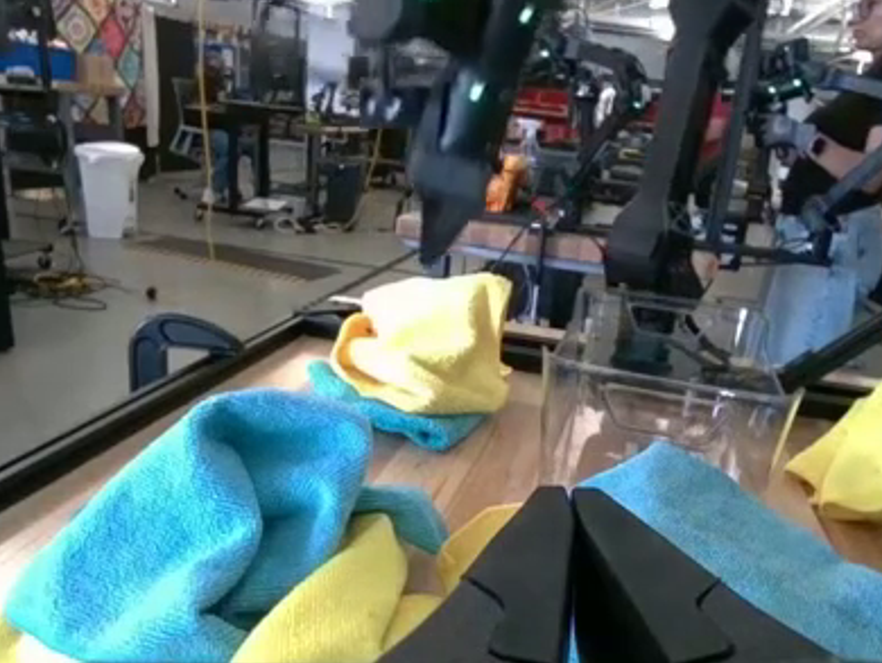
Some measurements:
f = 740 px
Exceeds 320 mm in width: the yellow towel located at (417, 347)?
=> Nope
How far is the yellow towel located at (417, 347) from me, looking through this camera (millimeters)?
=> 548 mm
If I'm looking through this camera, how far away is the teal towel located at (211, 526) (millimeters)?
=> 293 mm
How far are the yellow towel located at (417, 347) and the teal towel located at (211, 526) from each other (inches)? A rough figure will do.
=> 11 in
